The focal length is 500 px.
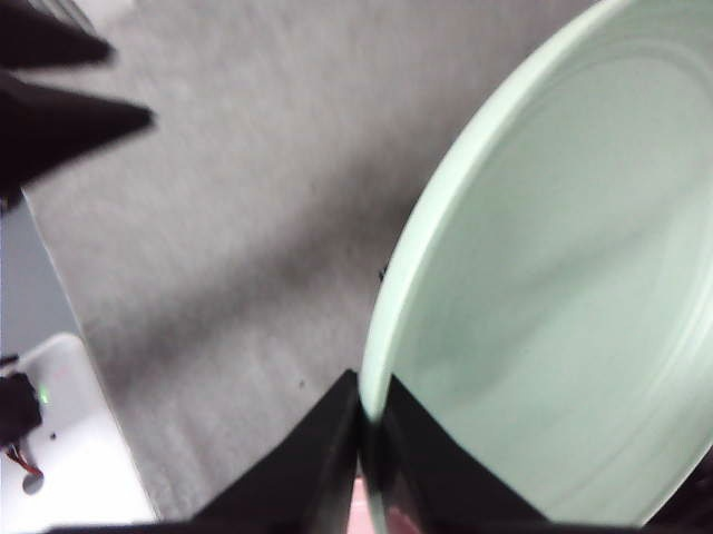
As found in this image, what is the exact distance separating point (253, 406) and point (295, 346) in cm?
6.0

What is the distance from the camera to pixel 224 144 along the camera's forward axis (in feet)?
1.668

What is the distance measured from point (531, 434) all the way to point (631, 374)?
4.7 cm

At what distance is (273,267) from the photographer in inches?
17.98

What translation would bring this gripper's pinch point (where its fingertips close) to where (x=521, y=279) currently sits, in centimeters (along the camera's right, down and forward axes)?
(4.4, -2.6, 2.1)

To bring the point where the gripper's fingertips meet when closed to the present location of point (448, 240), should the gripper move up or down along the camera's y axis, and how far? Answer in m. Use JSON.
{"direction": "up", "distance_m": 0.035}

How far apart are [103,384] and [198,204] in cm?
18.4

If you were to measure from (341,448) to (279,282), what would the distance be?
1.212 ft

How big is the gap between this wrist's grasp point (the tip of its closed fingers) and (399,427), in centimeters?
3.3

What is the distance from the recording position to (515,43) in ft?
1.614

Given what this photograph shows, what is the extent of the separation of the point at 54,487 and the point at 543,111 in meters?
0.481

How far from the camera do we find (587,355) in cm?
17.4

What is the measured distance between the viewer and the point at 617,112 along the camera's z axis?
0.132m

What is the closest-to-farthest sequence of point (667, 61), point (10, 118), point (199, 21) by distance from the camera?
point (667, 61) < point (10, 118) < point (199, 21)

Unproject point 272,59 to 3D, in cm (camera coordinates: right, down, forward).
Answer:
(-9.8, -21.8, 53.2)

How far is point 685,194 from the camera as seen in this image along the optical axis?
16.4 cm

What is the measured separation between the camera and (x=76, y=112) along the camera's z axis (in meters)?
0.221

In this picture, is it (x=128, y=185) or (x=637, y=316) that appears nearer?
(x=637, y=316)

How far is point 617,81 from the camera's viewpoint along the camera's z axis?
12.6cm

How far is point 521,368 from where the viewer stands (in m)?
0.161

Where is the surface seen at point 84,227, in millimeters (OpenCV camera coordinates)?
(-277, -37, 497)

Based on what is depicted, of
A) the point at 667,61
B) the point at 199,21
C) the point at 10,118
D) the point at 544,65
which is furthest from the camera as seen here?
the point at 199,21

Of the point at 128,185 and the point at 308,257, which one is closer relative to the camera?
the point at 308,257

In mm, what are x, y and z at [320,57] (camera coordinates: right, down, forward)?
(-47, -217, 524)

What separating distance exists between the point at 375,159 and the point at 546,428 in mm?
343

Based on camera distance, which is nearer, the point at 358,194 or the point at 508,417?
the point at 508,417

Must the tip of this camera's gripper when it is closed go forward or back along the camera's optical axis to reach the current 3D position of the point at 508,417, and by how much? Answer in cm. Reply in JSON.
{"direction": "forward", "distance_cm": 4.2}
